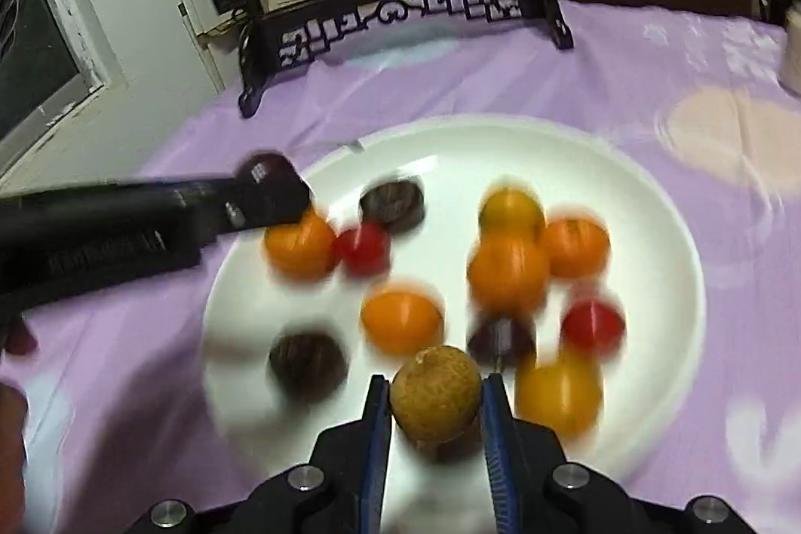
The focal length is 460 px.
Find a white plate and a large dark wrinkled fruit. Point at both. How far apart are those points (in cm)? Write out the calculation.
White plate: pixel (435, 510), depth ≈ 16.4 cm
Large dark wrinkled fruit: pixel (309, 366), depth ≈ 20.4 cm
Gap in the image plane ≈ 7.6 cm
Depth gap = 20.4 − 16.4 = 4.0 cm
Total distance = √(gap in the image plane² + depth gap²) = √(7.6² + 4.0²) = 8.6 cm
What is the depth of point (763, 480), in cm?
14.9
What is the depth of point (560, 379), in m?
0.165
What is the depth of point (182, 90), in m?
1.205
